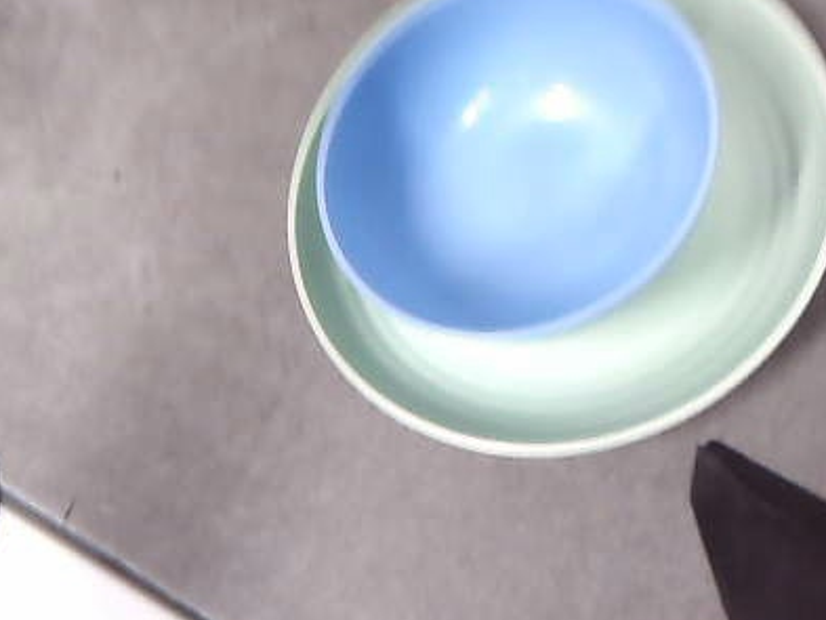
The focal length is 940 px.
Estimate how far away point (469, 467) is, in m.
0.343
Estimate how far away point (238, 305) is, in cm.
40.8
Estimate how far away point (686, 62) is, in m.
0.301
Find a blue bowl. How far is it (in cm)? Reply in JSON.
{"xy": [518, 154], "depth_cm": 37.6}
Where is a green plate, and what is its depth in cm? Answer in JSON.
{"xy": [602, 385], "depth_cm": 32.5}
